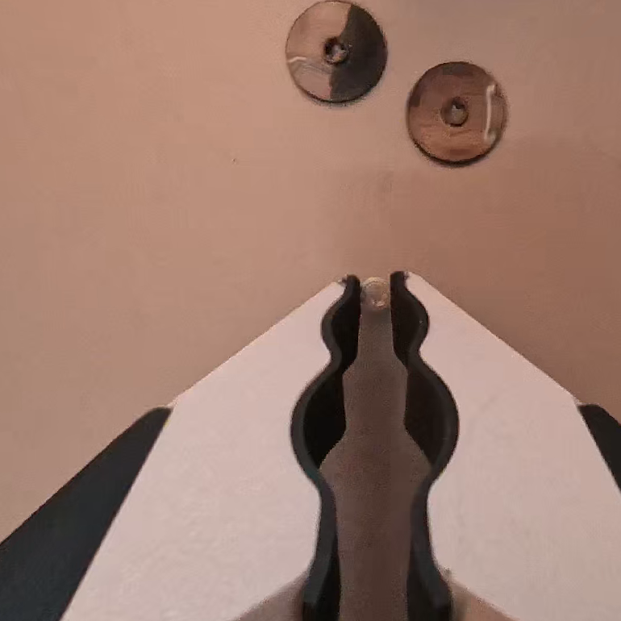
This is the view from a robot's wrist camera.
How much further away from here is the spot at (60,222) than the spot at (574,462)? about 9.0 centimeters
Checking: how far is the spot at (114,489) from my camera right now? about 8.3 centimeters
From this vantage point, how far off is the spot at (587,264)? about 15.5 centimeters
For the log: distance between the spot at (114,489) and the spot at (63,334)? about 9.6 centimeters
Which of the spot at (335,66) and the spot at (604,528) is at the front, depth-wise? the spot at (604,528)
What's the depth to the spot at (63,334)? about 17.1 centimeters
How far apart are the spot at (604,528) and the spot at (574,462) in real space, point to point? about 1.1 centimeters
